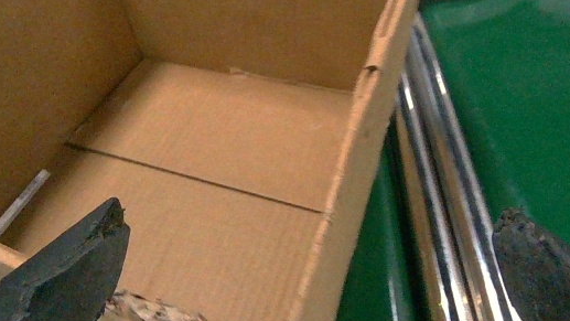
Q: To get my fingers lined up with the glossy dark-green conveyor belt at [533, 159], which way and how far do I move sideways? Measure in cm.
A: right by 22.9 centimeters
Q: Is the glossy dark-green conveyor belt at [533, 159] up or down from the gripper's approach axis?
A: down
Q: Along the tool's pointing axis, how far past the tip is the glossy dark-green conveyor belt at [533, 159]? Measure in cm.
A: ~25.6 centimeters
